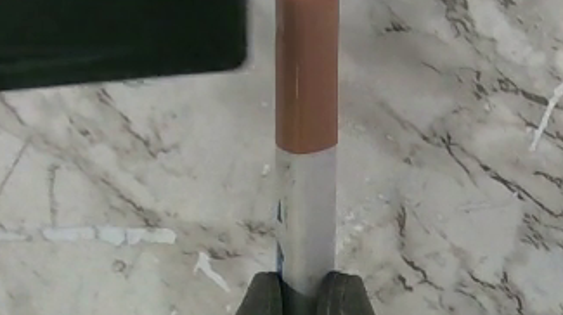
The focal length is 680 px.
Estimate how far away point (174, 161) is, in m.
0.26
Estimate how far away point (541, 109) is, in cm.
21.3
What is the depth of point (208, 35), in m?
0.08
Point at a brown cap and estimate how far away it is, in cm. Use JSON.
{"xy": [305, 9], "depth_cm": 12.5}
